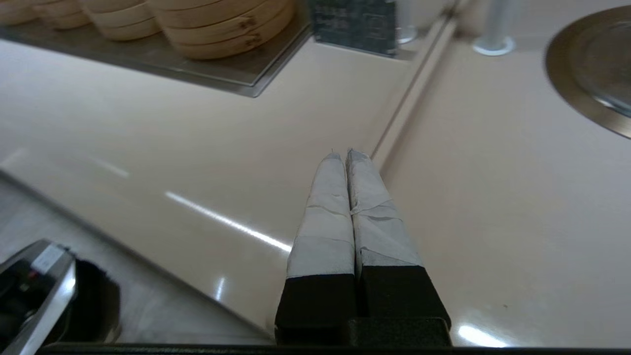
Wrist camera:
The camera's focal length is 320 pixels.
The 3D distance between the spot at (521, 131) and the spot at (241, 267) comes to 362 millimeters.
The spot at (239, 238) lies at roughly 372 millimeters from the camera.
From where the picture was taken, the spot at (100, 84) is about 678 millimeters away.
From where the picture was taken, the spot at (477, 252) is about 308 millimeters away.
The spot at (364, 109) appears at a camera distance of 459 millimeters.
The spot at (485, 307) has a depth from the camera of 278 millimeters.
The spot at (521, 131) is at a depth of 378 millimeters.
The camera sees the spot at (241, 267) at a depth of 350 millimeters.
